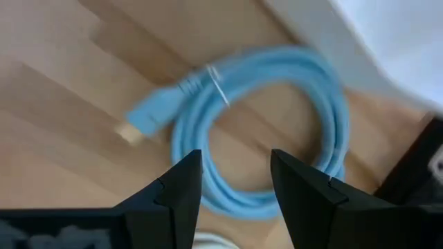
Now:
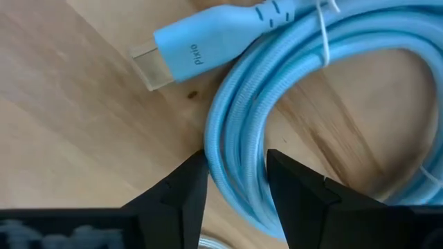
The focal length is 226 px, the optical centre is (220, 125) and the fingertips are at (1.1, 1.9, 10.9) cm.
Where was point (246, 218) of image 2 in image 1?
[222, 212]
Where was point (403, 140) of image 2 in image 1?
[308, 132]
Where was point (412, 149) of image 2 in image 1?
[316, 136]
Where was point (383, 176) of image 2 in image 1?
[305, 155]
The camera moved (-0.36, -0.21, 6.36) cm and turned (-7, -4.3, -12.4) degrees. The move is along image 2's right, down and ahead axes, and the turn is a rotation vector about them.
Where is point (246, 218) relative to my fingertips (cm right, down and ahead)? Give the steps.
In image 1: (222, 212)
Lens distortion: small
With the camera's turn undone = (222, 212) rotated by (7, 4.3, 12.4) degrees = (223, 182)
Disparity in y = 182 - 218 = -36 px
Pixels from centre = 182 - 125 = 57 px
Depth = (focal length × move down - pixels from centre × move ahead) / disparity = (226 × (-0.21) - 57 × 6.36) / (-36) = (-47.46 - 362.52) / (-36) = -409.98 / (-36) = 11.4 cm
Right of the camera = (x - centre x) × depth / focal length = (246 - 220) × 11.4 / 226 = 1.3 cm
Down from the camera = (y - centre y) × depth / focal length = (218 - 125) × 11.4 / 226 = 4.7 cm
From the fingertips = (right, down, depth) - fingertips = (1.3, 4.7, 11.4) - (1.1, 1.9, 10.9) = (0.2, 2.8, 0.5) cm
Is that point where the fingertips would close? no
